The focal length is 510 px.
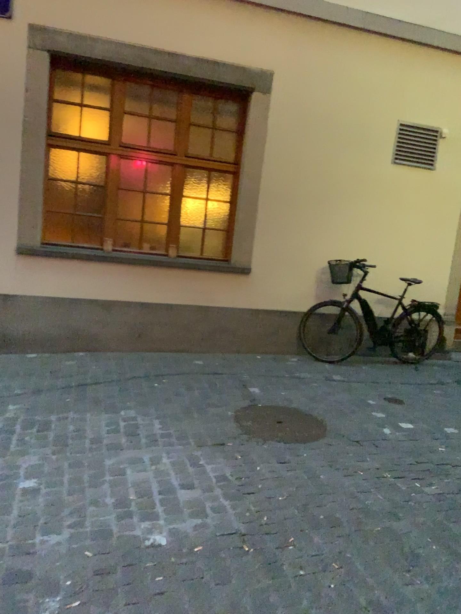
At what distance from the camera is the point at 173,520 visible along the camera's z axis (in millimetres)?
2461

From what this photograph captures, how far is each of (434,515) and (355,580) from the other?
79 centimetres

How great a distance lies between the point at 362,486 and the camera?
2941 mm

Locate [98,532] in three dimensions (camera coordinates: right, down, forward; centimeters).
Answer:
(-60, 106, 232)

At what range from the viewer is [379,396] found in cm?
475

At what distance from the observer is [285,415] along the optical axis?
13.3 feet

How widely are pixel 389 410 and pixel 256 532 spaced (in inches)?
92.1

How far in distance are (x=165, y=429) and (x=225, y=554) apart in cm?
146

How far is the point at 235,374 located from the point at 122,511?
254cm

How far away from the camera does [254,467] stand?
311 cm

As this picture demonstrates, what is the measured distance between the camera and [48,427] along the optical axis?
11.4 feet

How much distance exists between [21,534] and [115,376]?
7.75 ft

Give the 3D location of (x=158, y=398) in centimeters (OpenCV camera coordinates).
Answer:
(-58, 80, 420)

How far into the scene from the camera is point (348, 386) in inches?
195

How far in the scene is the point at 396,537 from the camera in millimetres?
2432

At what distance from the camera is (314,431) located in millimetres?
3764

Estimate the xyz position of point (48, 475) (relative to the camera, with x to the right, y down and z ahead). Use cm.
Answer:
(-101, 97, 283)
